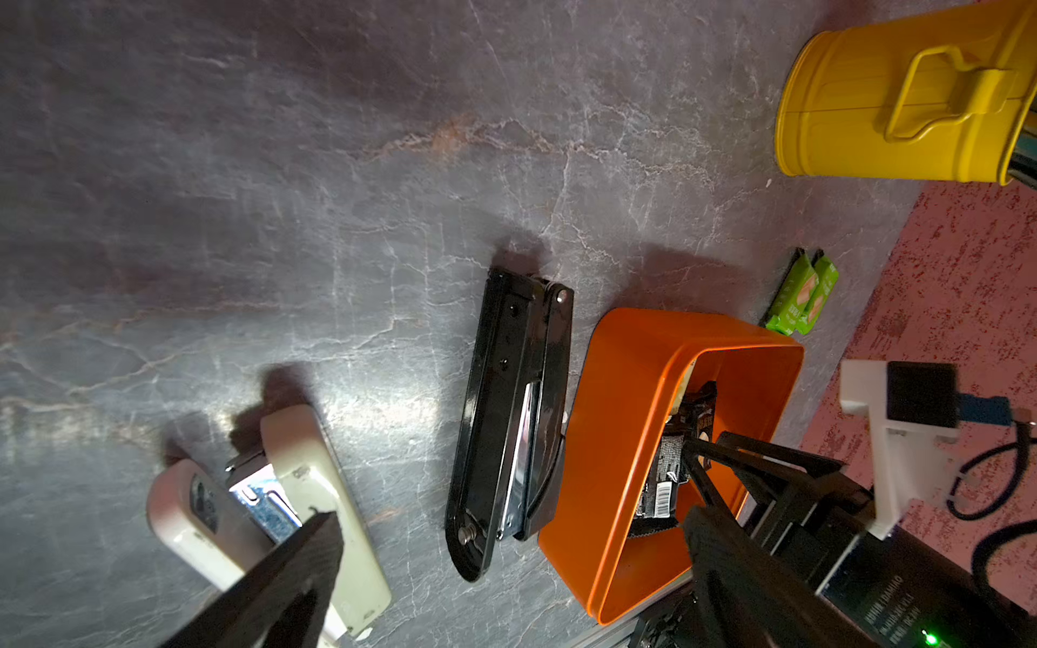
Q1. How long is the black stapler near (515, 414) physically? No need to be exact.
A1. 0.13m

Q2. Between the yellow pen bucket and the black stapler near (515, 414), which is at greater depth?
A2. the yellow pen bucket

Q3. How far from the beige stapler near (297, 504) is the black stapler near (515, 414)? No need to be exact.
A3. 0.09m

